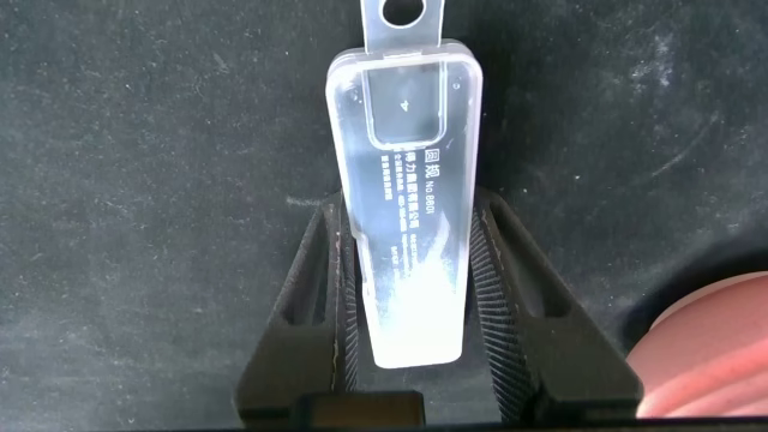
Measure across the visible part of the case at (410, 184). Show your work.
True size ≈ 3.5 cm
Endpoints: (341, 184), (474, 184)
Size in the image = 474 - 341 = 133 px
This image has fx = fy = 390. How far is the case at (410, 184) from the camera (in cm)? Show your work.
Depth = focal length · true size / size in the image = 390 · 3.5 / 133 = 10.3 cm
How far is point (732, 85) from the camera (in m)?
0.096
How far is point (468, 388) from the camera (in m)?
0.192
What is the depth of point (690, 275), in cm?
14.2
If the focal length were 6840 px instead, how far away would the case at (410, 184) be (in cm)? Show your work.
Depth = focal length · true size / size in the image = 6840 · 3.5 / 133 = 180.0 cm
